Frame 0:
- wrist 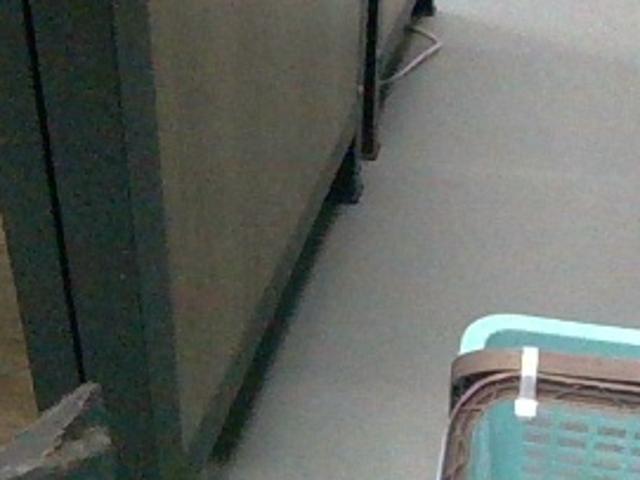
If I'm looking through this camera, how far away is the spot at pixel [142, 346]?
Estimated at 539 millimeters.
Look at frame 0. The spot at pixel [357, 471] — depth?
About 823 millimeters.
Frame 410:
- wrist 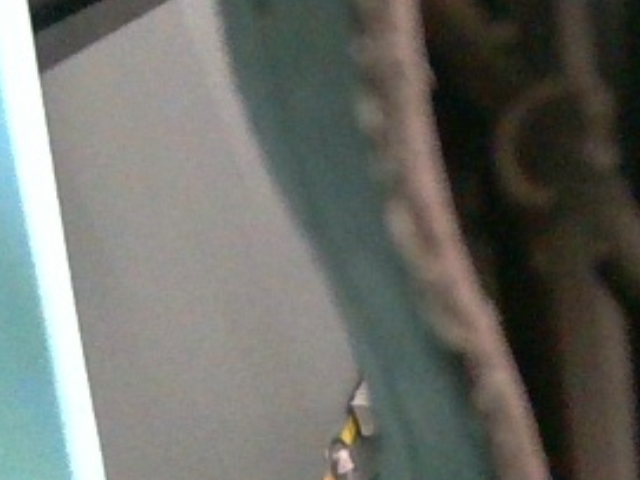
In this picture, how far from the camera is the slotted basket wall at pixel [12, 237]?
Around 218 millimeters.
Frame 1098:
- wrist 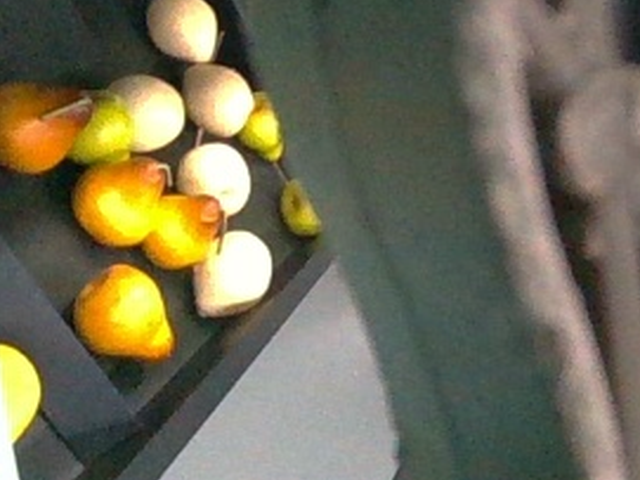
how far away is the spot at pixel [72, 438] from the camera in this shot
That's 653 millimeters.
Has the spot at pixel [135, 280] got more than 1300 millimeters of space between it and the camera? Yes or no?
No.
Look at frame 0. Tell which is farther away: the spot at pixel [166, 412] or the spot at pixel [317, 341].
My answer is the spot at pixel [317, 341].
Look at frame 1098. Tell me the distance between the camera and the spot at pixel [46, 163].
It's roughly 738 millimeters from the lens.
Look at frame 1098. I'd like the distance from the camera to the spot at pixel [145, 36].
The spot at pixel [145, 36] sits about 993 millimeters away.
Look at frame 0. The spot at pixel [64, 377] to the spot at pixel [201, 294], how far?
About 109 millimeters, straight-line.
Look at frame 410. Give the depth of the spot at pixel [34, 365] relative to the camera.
226 millimeters, roughly.
